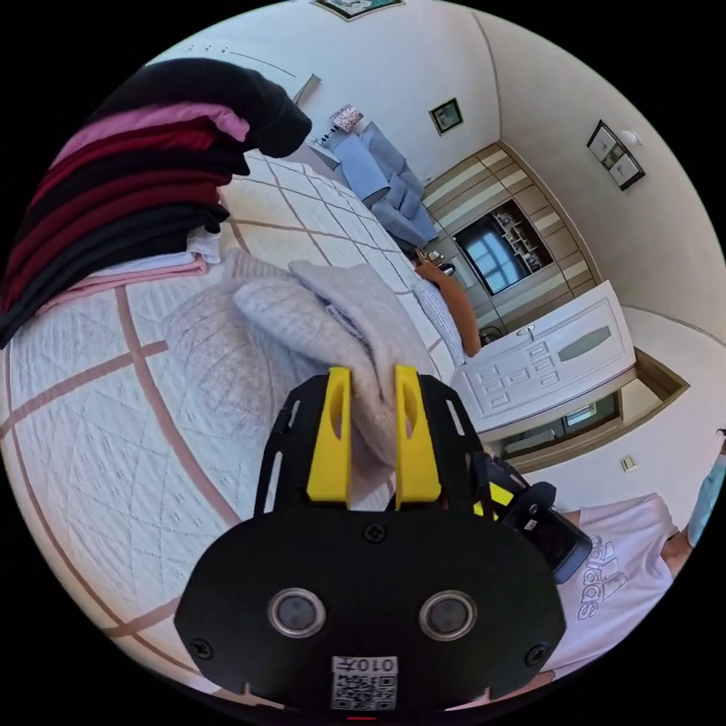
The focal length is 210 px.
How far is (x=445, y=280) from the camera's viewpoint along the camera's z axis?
0.635 meters

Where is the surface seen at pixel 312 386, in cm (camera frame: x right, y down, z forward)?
(-2.7, 0.8, 10.3)

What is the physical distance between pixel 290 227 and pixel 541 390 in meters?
2.563

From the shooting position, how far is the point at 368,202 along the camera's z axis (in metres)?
1.577

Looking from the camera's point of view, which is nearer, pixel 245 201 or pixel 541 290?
pixel 245 201

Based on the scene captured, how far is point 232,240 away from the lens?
24.6cm

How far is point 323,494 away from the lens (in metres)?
0.061

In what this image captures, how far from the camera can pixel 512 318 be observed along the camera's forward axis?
3.085 m

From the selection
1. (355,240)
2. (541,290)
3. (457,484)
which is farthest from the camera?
(541,290)

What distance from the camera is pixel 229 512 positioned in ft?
0.432

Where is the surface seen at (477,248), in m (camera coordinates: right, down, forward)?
(1.924, -2.108, 3.034)

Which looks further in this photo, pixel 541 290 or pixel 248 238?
pixel 541 290

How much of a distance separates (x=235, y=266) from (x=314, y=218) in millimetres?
345

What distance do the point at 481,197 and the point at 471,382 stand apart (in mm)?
3201

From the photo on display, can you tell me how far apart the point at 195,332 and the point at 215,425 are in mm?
92

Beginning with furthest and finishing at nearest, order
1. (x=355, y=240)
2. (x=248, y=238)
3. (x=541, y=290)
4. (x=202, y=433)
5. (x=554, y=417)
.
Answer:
(x=541, y=290) > (x=554, y=417) > (x=355, y=240) > (x=248, y=238) > (x=202, y=433)

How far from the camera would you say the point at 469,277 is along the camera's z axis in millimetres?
3232

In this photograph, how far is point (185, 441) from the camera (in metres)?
0.131

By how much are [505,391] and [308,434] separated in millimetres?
2518

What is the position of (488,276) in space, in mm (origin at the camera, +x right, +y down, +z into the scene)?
(2105, -1619, 3118)

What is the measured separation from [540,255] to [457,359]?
370.2cm

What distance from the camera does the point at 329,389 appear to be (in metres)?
0.102

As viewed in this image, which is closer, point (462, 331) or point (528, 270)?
point (462, 331)
